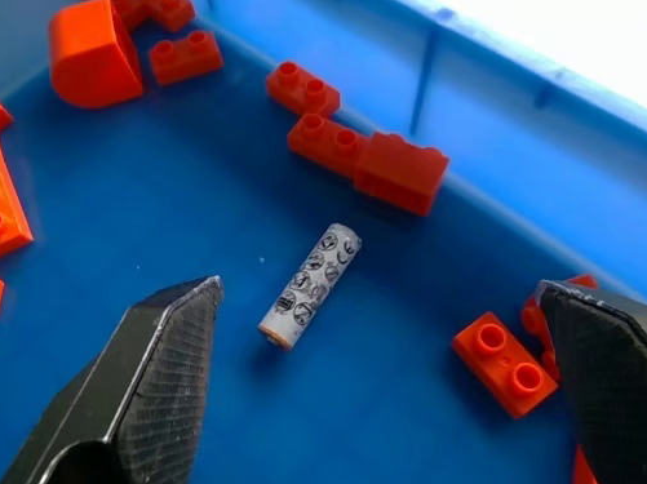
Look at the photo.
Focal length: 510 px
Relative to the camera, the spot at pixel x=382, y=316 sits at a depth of 17.1 centimeters.
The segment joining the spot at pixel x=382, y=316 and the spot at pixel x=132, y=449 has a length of 12.1 centimeters.
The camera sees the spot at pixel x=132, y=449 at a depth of 5.8 centimeters.
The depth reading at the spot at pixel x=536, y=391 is 14.7 centimeters.
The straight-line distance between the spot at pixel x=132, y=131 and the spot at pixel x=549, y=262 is 17.2 centimeters.
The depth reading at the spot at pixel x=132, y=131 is 21.4 centimeters.
